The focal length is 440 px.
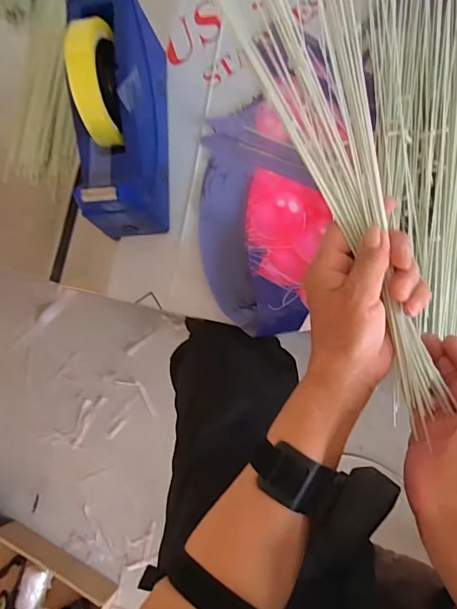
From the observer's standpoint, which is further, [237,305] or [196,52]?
[196,52]

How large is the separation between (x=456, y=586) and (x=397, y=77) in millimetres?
433

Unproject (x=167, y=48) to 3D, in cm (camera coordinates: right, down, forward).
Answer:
(-6.6, -28.2, 50.5)

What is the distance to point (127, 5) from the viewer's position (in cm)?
41.3

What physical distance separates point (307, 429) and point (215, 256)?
22.6 cm

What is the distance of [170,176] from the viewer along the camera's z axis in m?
0.486

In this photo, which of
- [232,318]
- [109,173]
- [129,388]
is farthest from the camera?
[129,388]

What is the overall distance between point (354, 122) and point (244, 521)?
0.285 m

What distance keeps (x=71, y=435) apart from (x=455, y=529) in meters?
0.837

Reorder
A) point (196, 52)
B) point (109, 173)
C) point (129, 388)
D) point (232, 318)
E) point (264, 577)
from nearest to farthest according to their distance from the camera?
point (264, 577) < point (109, 173) < point (232, 318) < point (196, 52) < point (129, 388)

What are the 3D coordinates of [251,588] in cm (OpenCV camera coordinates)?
(1.5, 18.4, 27.6)

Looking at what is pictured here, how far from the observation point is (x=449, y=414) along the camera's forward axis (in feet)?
1.050

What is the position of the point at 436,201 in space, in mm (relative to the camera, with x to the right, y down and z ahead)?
(196, -97, 414)

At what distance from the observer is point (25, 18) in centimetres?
53.4

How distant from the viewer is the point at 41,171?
0.511 metres

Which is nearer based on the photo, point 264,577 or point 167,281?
point 264,577

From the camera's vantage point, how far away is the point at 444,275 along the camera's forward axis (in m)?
0.402

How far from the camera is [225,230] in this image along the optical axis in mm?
466

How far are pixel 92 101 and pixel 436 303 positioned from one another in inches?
13.82

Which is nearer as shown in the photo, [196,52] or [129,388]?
[196,52]

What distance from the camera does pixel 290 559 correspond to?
0.291 metres

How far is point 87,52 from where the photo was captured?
0.374 meters

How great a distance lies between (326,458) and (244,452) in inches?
4.70
